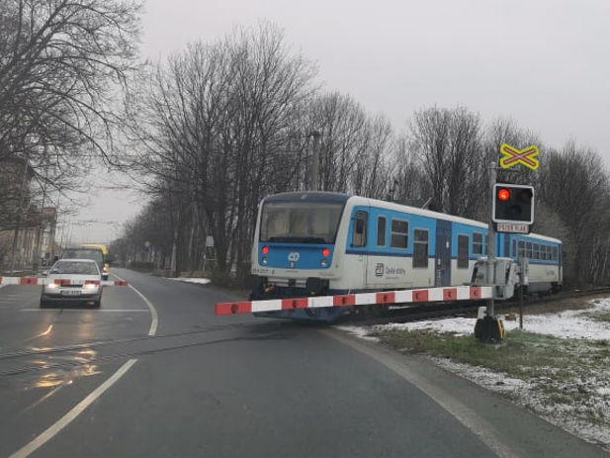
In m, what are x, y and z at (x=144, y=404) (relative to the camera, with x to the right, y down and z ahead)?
(-1.75, 1.91, 6.16)

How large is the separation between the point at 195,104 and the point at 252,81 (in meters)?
3.39

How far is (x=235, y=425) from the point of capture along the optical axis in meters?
5.44

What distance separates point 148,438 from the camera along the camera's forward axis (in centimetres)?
498

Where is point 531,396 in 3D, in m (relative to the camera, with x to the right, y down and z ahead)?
(2.75, 2.03, 6.90)

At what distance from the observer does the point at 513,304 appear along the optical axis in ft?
72.2

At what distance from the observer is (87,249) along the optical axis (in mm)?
25114

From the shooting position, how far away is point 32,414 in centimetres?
561

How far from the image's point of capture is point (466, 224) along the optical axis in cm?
1934

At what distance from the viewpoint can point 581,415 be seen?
6.10 metres

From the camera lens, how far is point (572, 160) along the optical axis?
186ft

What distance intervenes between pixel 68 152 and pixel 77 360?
11391mm

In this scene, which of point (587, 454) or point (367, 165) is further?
point (367, 165)

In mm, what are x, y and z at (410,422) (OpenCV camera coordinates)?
(1061, 1944, 5685)

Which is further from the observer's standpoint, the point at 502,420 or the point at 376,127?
the point at 376,127

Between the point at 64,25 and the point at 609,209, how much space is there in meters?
60.8

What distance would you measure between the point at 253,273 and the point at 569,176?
50.5m

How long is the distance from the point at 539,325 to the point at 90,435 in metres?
11.2

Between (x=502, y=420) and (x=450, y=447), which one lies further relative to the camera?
(x=502, y=420)

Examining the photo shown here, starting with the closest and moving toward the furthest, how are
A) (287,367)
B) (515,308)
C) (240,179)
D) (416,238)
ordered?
1. (287,367)
2. (416,238)
3. (515,308)
4. (240,179)

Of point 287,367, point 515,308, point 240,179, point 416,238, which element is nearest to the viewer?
point 287,367

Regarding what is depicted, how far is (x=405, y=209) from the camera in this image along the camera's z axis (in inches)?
621

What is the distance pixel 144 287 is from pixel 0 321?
15.7 meters
